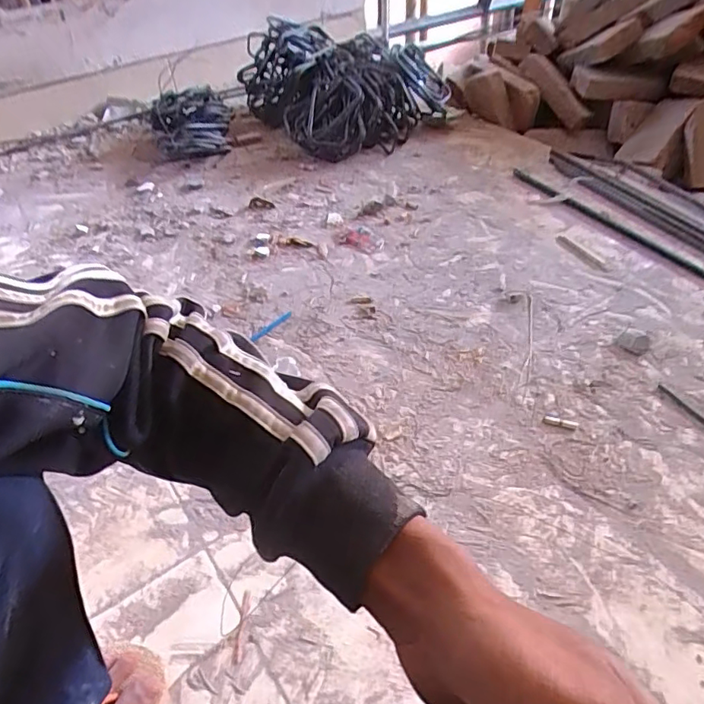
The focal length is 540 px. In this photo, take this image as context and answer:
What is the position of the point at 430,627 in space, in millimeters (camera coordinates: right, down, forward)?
(30, 105, 205)

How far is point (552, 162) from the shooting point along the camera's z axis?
1.095 m

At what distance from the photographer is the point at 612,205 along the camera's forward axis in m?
0.932

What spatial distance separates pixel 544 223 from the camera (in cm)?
94.7

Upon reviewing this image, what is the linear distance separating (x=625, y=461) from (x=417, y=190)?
2.092 feet

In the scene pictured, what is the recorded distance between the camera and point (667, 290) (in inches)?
31.23

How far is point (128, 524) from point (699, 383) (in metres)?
0.697

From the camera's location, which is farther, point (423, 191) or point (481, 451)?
point (423, 191)

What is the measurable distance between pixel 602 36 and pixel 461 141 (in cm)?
36.1

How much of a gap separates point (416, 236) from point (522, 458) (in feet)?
1.499

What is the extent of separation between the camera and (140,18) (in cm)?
112.6

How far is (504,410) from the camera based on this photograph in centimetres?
66.6

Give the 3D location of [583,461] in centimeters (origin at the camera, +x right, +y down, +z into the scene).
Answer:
(26.2, 12.3, 60.8)

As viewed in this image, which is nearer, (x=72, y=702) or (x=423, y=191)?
(x=72, y=702)

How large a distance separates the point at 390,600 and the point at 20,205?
1.118 metres

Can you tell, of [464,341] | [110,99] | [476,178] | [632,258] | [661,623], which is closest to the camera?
[661,623]

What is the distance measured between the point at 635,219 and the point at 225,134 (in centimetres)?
78.1

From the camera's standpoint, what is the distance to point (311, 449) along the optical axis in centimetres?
24.3

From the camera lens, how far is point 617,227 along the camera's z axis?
90.1 centimetres

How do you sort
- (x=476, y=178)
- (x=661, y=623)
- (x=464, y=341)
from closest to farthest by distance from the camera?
(x=661, y=623)
(x=464, y=341)
(x=476, y=178)

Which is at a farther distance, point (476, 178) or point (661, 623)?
point (476, 178)

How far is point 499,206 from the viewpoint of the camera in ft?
3.274

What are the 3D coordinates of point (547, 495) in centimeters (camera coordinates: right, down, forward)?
(21.1, 15.5, 58.1)
